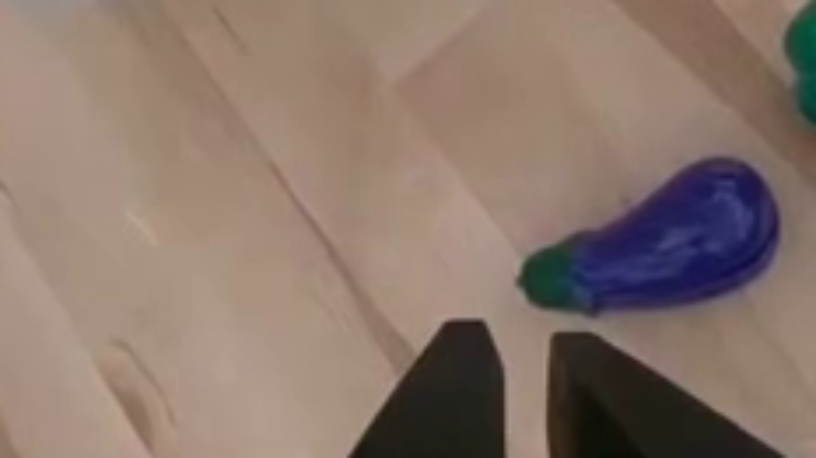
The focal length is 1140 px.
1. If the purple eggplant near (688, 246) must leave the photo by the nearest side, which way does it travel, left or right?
right
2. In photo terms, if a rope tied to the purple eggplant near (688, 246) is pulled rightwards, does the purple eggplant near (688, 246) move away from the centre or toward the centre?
away from the centre
